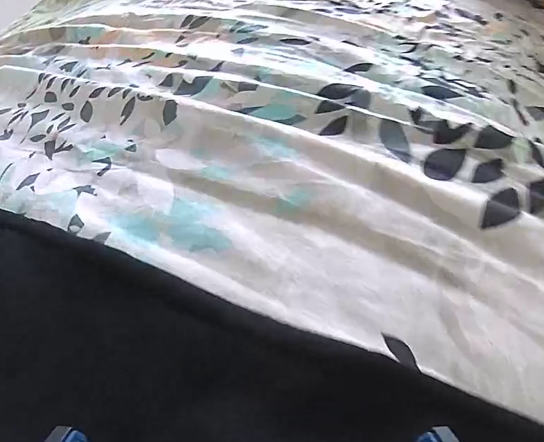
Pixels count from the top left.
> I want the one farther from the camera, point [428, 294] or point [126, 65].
point [126, 65]
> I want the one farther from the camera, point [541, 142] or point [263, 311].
point [541, 142]
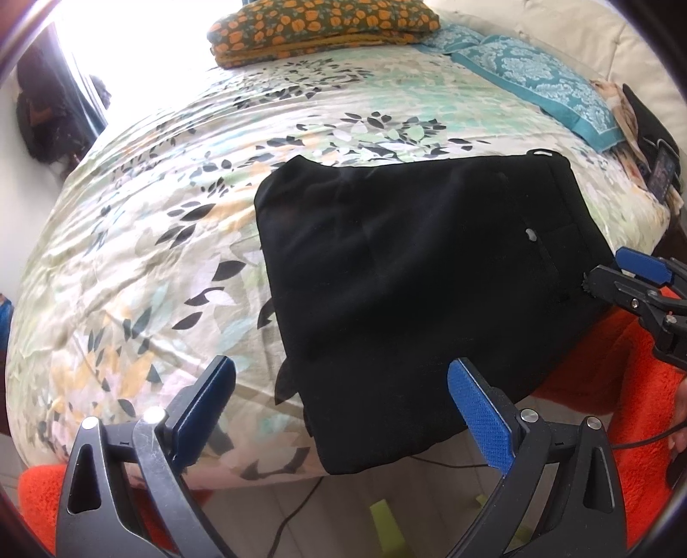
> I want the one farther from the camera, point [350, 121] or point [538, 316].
point [350, 121]
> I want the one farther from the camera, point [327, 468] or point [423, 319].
point [423, 319]
